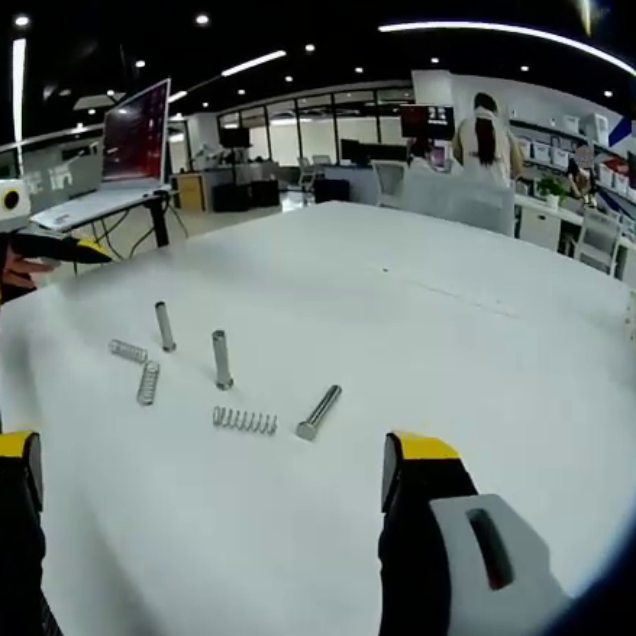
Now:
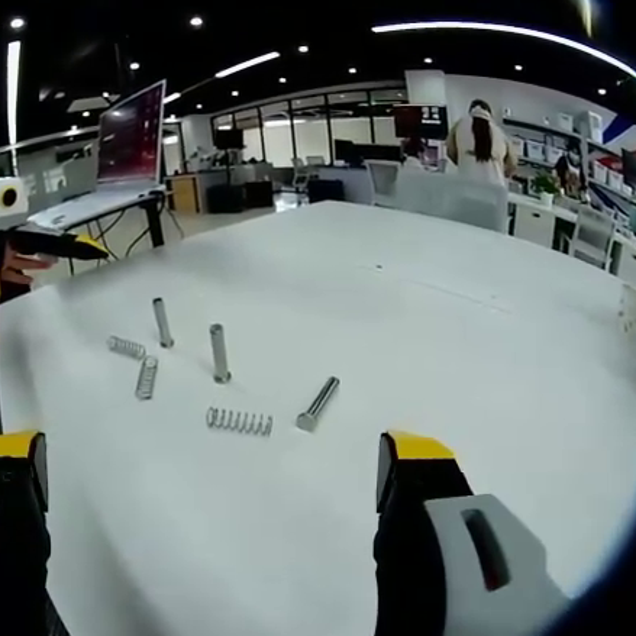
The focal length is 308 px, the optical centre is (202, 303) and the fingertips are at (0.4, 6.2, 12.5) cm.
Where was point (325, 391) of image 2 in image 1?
[327, 400]
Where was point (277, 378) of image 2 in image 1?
[279, 385]
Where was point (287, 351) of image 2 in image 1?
[290, 357]
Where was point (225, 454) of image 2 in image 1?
[228, 458]
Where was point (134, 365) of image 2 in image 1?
[135, 370]
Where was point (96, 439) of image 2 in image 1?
[98, 444]
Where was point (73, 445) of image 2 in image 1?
[72, 447]
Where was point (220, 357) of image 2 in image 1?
[223, 363]
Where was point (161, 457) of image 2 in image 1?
[163, 462]
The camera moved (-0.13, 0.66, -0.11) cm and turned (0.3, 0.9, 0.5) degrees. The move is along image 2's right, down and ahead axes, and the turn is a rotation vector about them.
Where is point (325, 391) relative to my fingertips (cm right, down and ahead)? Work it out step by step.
Match in image 1: (327, 400)
Lens distortion: too large to triangulate
Depth by eye ~ 24.1 cm
Right of the camera ~ 10.5 cm
Down from the camera ~ 7.5 cm
Offset = (right, down, depth) - fingertips = (10.5, 7.5, 24.1) - (0.4, 6.2, 12.5) = (10.1, 1.3, 11.6) cm
Would the fingertips close on that exact spot? no
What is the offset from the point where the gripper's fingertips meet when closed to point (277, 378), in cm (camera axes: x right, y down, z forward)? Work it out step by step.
Match in image 1: (279, 385)
Lens distortion: small
Corrected for the turn = (279, 385) rotated by (-0.3, -0.9, -0.5) degrees = (275, 386)
Shift in y = 386 - 378 = 8 px, too small to triangulate
Depth by eye ~ 27.6 cm
Right of the camera ~ 7.0 cm
Down from the camera ~ 7.0 cm
Offset = (right, down, depth) - fingertips = (7.0, 7.0, 27.6) - (0.4, 6.2, 12.5) = (6.6, 0.8, 15.1) cm
Would the fingertips close on that exact spot? no
